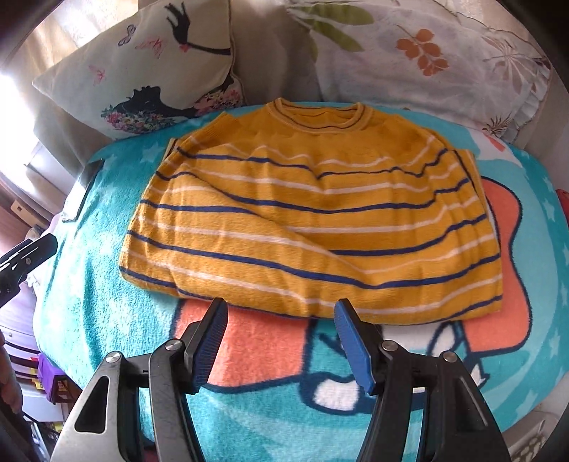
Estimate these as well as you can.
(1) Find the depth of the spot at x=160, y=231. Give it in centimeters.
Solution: Roughly 20.3cm from the viewpoint.
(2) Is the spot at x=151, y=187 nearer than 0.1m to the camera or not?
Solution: No.
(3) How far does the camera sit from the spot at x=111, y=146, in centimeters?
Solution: It's 35.7cm away.
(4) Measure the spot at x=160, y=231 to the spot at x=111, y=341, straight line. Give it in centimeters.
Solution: Estimated: 15.6cm.
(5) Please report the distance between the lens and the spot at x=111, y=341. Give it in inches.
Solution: Roughly 7.4in from the viewpoint.
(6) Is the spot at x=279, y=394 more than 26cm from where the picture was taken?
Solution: No.
